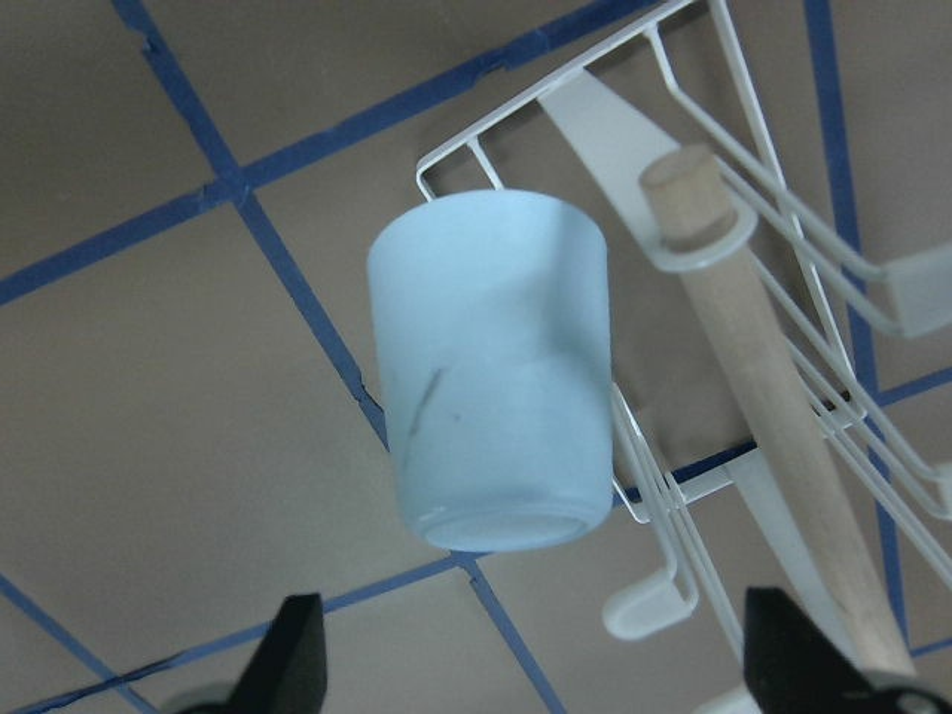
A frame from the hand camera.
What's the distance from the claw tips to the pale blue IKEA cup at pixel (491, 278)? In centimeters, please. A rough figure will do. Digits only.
8

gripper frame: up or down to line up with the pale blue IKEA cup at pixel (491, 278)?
up

